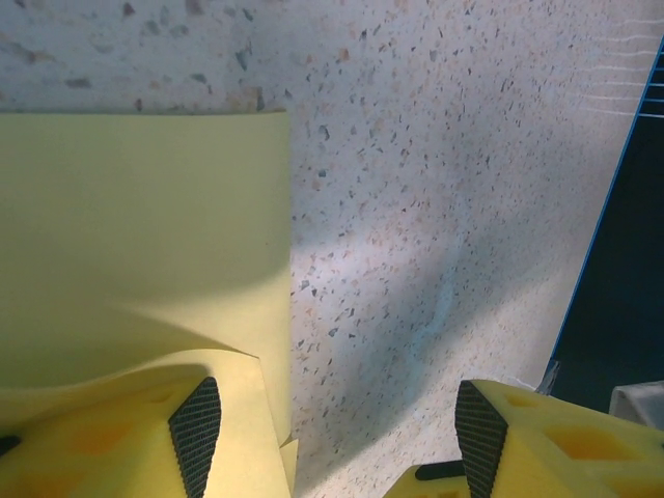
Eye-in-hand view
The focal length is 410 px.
With the sheet seen at [135, 228] set to zero depth, the spot at [573, 23] sits at fourteen centimetres.
Of the spot at [408, 228] and the spot at [272, 231], the one farther from the camera is the spot at [408, 228].
The photo places the spot at [498, 116] at a depth of eighteen centimetres.
In this image, the depth of the spot at [47, 101] is roughly six centimetres.
